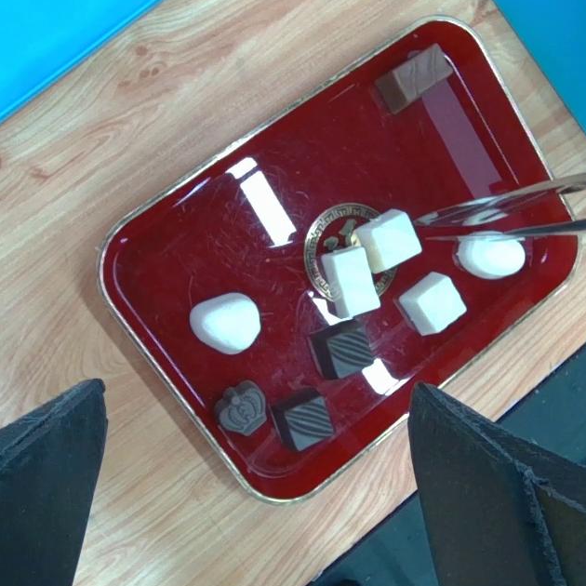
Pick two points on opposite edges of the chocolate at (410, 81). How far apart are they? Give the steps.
Real size: about 4.0 cm
Edge pixels: (383, 98), (447, 58)
Apparent size = sqrt((447 - 383)^2 + (98 - 58)^2) = 75 px
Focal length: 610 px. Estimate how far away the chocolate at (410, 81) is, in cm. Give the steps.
Depth = focal length * real size / apparent size = 610 * 4.0 / 75 = 32.5 cm
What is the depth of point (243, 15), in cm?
30.5
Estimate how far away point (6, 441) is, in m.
0.101
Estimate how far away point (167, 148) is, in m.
0.299
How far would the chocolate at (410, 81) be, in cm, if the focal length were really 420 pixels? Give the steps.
Depth = focal length * real size / apparent size = 420 * 4.0 / 75 = 22.4 cm
